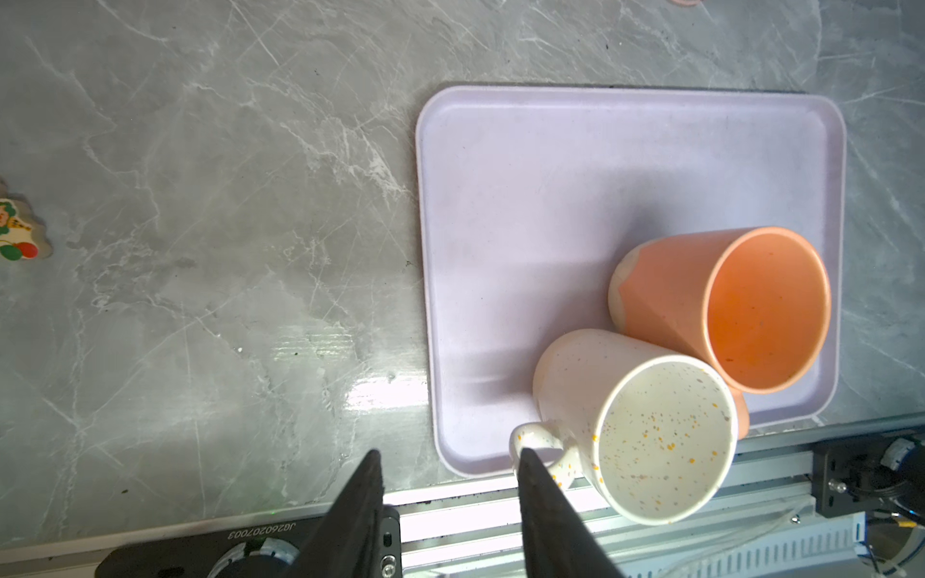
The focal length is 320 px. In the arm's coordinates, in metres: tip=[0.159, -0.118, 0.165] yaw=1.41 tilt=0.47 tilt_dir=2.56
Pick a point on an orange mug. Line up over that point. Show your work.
Orange mug: at (724, 295)
Going straight down, the gripper lands at: (412, 346)
Error right in the picture ≈ 0.230 m
Error up in the picture ≈ 0.034 m
Picture right, in the arm's axes = (cos(yaw), sin(yaw)) = (cos(1.41), sin(1.41)) = (0.160, 0.987)
Picture up, in the arm's axes = (-sin(yaw), cos(yaw)) = (-0.987, 0.160)
Move = error right × picture right + error up × picture up = 0.230 × (0.160, 0.987) + 0.034 × (-0.987, 0.160) = (0.003, 0.232) m
Target = tip + move = (0.159, -0.118) + (0.003, 0.232) = (0.162, 0.114) m
Distance to move = √(0.003² + 0.232²) = 0.232 m
Lined up before moving (within 0.02 m)? 0.232 ≥ 0.02, so no
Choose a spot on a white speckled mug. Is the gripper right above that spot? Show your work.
White speckled mug: at (637, 406)
Going straight down, the gripper lands at: (412, 346)
Error right in the picture ≈ 0.168 m
Error up in the picture ≈ -0.045 m
Picture right, in the arm's axes = (cos(yaw), sin(yaw)) = (cos(1.41), sin(1.41)) = (0.160, 0.987)
Picture up, in the arm's axes = (-sin(yaw), cos(yaw)) = (-0.987, 0.160)
Move = error right × picture right + error up × picture up = 0.168 × (0.160, 0.987) + (-0.045) × (-0.987, 0.160) = (0.071, 0.159) m
Target = tip + move = (0.159, -0.118) + (0.071, 0.159) = (0.230, 0.041) m
Distance to move = √(0.071² + 0.159²) = 0.174 m
Lined up (within 0.02 m)? 0.174 ≥ 0.02, so no
